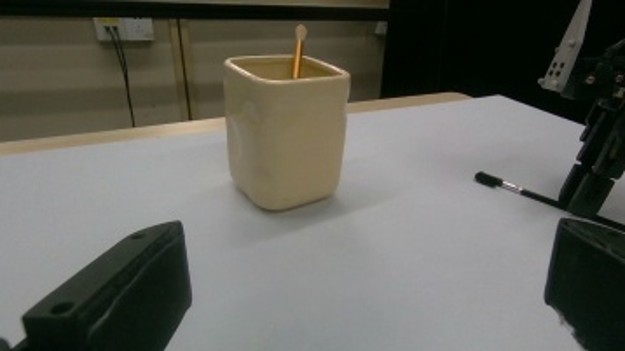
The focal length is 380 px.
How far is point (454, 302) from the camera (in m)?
0.248
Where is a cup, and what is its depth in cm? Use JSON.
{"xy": [285, 110], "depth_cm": 26.8}
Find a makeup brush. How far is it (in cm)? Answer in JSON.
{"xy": [301, 30], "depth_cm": 33.2}
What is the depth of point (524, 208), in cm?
36.0
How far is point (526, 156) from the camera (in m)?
0.470
